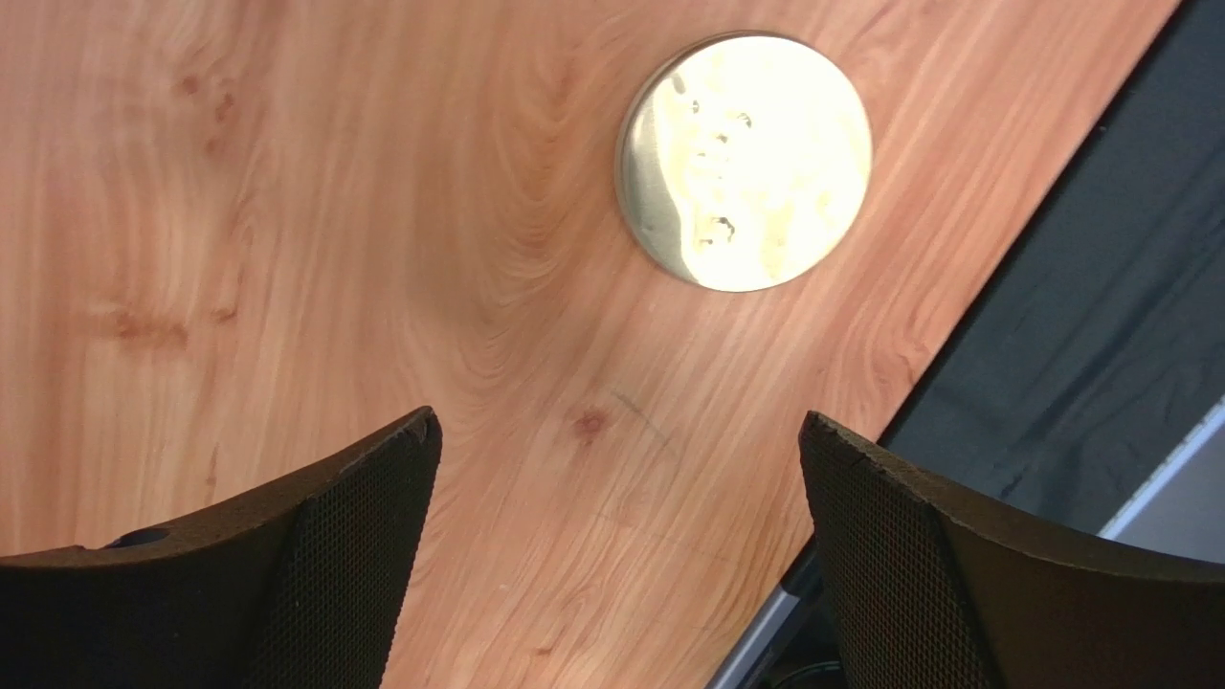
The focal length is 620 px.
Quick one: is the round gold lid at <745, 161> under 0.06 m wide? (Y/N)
N

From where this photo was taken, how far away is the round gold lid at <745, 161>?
20.1 cm

